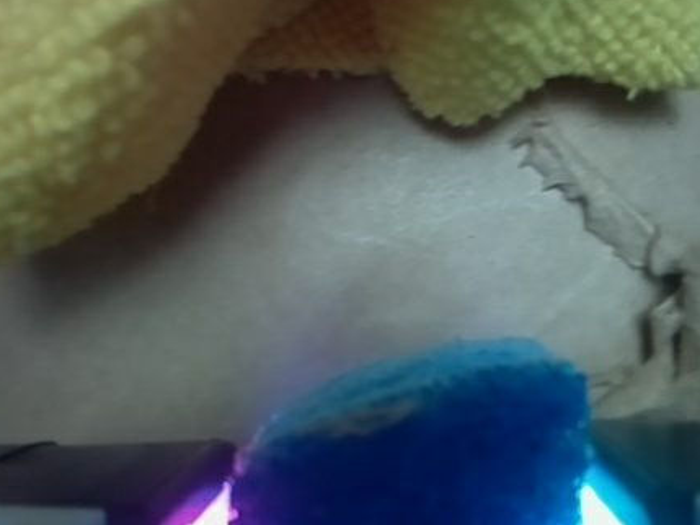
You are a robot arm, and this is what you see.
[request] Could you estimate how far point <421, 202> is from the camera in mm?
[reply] 68 mm
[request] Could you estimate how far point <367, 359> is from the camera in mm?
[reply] 69 mm
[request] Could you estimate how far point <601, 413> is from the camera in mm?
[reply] 64 mm
